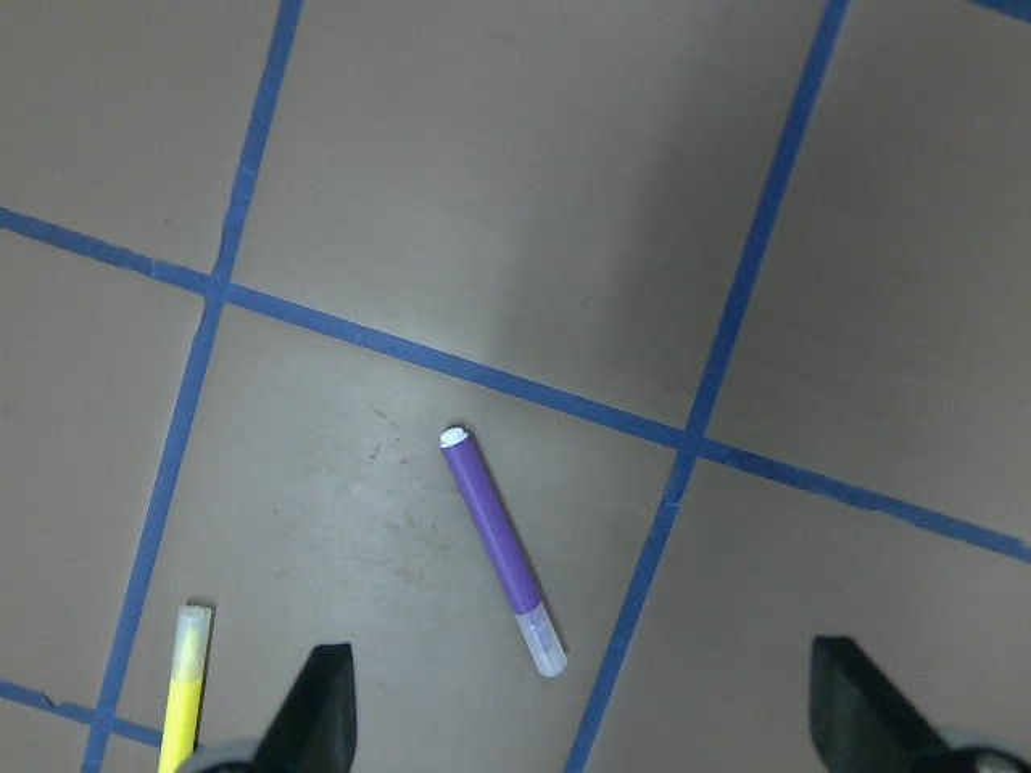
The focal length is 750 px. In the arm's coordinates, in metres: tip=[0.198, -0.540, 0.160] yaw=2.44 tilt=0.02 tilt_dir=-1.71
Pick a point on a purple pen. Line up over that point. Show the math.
Purple pen: at (459, 450)
Spot straight below the gripper: (553, 464)
Offset right in the image ≈ -0.045 m
Offset up in the image ≈ 0.009 m
Image right, in the arm's axes = (cos(yaw), sin(yaw)) = (cos(2.44), sin(2.44)) = (-0.764, 0.645)
Image up, in the arm's axes = (-sin(yaw), cos(yaw)) = (-0.645, -0.764)
Move = offset right * image right + offset up * image up = -0.045 * (-0.764, 0.645) + 0.009 * (-0.645, -0.764) = (0.029, -0.036) m
Target = tip + move = (0.198, -0.540) + (0.029, -0.036) = (0.227, -0.576) m
Distance to move = sqrt(0.029^2 + (-0.036)^2) = 0.046 m
Already lined up (within 0.02 m)? 0.046 >= 0.02, so no
